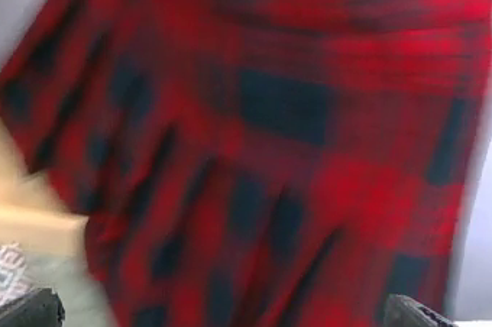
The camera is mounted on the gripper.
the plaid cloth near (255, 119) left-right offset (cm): right by 1.2
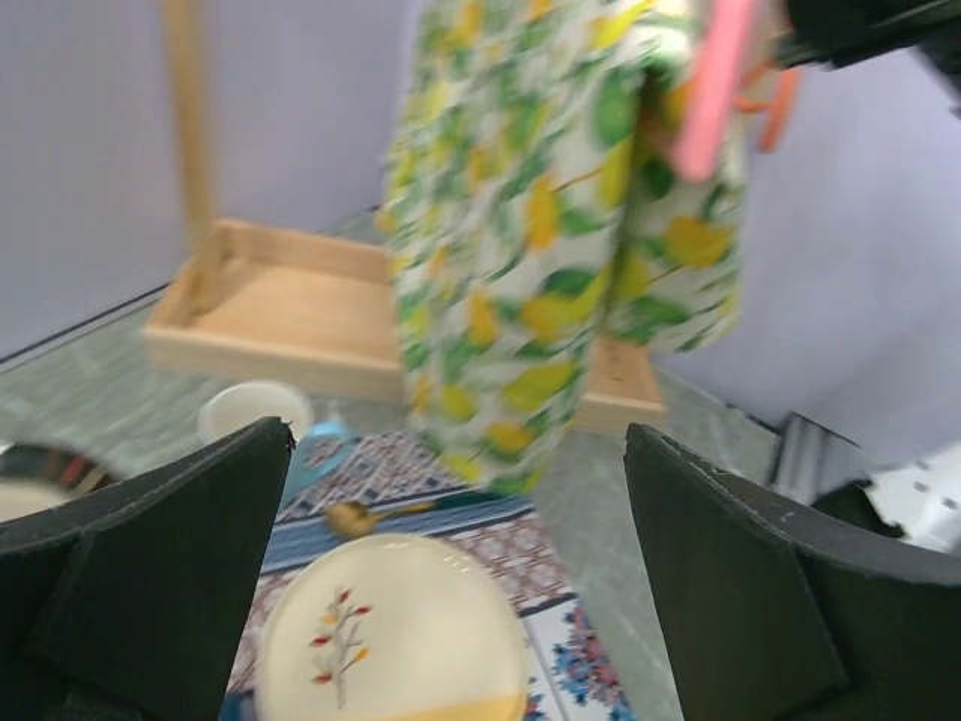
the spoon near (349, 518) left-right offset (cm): left by 11.1
